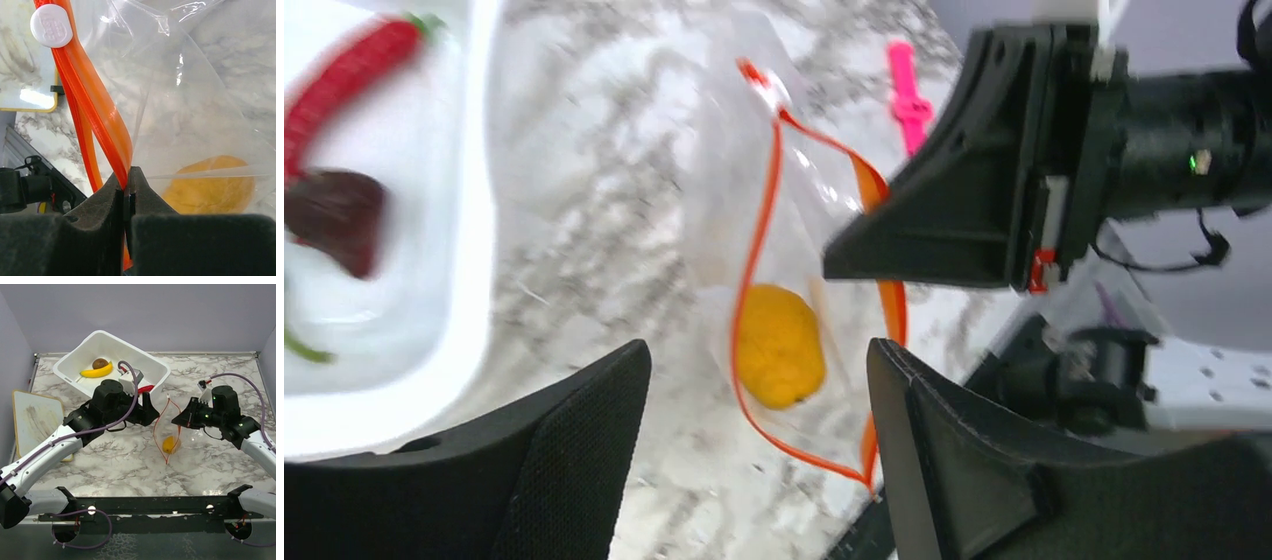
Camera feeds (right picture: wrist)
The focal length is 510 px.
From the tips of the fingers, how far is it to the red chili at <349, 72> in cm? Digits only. 34.2
